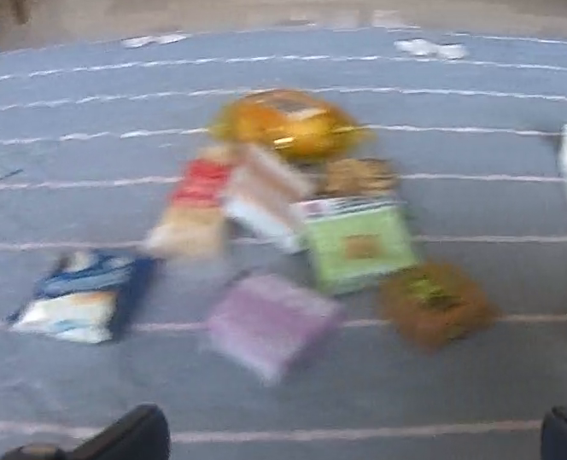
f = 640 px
Does the spot at pixel (17, 234) appear closer to the camera than the spot at pixel (73, 416) in this picture?
no
What's the camera depth reading for the spot at pixel (418, 114)?
about 0.465 metres
At what distance from the camera does the spot at pixel (59, 325) appear?
about 0.289 metres
